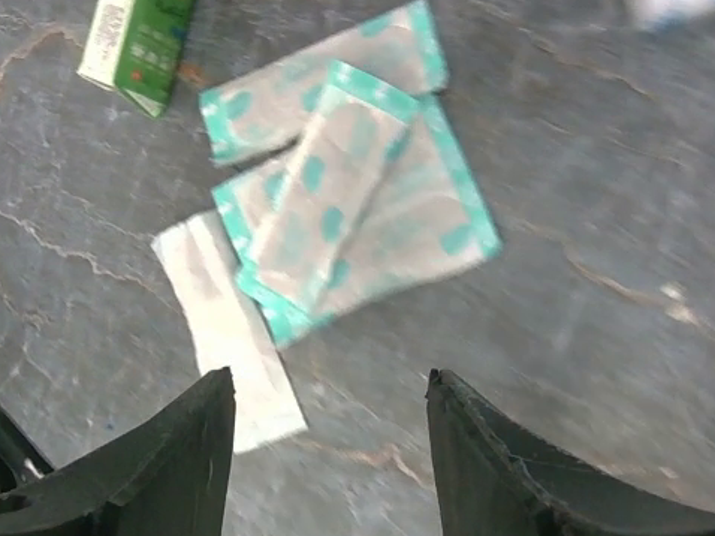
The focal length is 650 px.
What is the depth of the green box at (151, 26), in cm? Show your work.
Actual size ≈ 3.1 cm
Edge pixels: (96, 11), (184, 35)
Apparent size = √((184 − 96)² + (35 − 11)²) = 91 px
Distance from the camera = focal length × actual size ÷ apparent size = 650 × 3.1 ÷ 91 = 22.1 cm
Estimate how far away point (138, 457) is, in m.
0.092
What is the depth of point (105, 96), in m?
0.257
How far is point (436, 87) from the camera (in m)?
0.213
